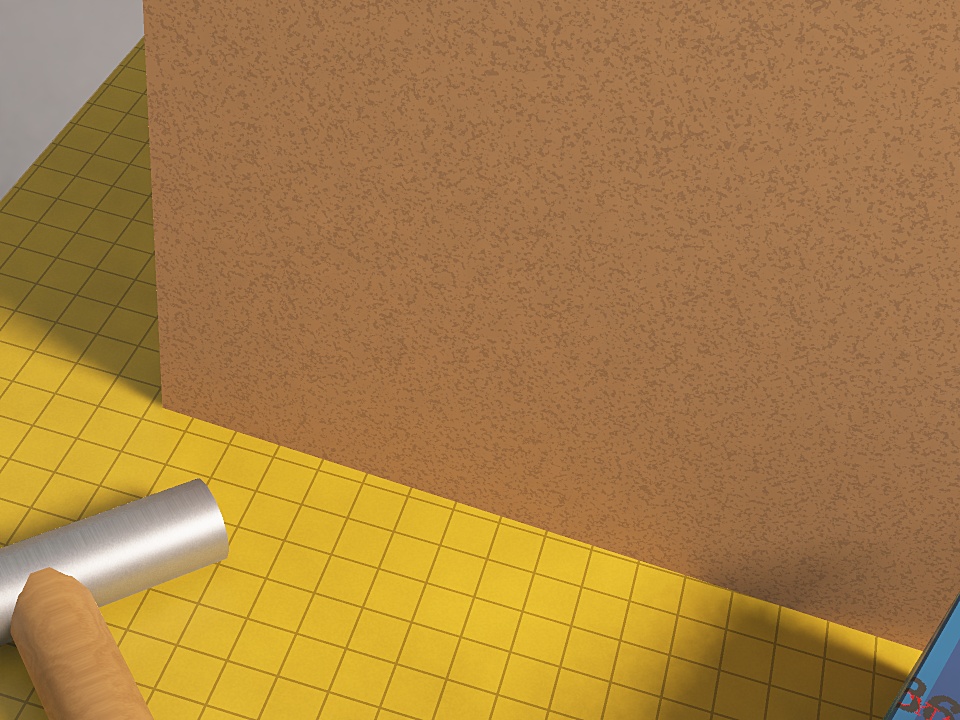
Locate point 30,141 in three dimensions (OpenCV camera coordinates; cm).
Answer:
(-53.4, -26.0, 167.2)

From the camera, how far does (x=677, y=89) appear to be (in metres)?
0.346

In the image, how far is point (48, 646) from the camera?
1.273 feet

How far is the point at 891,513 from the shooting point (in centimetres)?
41.8

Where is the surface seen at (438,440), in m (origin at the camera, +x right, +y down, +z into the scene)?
(-0.013, 0.026, 0.456)

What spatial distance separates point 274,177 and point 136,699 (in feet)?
0.493

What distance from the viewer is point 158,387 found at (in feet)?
1.619

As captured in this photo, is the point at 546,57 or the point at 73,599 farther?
the point at 73,599

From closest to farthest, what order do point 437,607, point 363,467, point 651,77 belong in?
point 651,77
point 437,607
point 363,467

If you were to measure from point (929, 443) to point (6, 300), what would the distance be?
326mm

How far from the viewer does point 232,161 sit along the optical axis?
404mm

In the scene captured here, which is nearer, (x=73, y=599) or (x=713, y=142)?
(x=713, y=142)

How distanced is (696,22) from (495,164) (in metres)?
0.070

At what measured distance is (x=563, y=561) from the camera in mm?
461

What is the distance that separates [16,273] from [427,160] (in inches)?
8.45

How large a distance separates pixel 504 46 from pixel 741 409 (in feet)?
0.423

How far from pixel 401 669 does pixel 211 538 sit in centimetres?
7.0

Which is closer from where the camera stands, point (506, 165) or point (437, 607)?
point (506, 165)

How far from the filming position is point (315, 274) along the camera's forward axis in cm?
42.3

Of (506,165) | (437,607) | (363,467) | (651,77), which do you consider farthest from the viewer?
(363,467)

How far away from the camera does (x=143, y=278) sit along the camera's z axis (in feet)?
1.746

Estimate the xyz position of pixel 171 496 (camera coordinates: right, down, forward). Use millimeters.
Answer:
(-94, 41, 427)

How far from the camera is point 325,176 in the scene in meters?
0.397
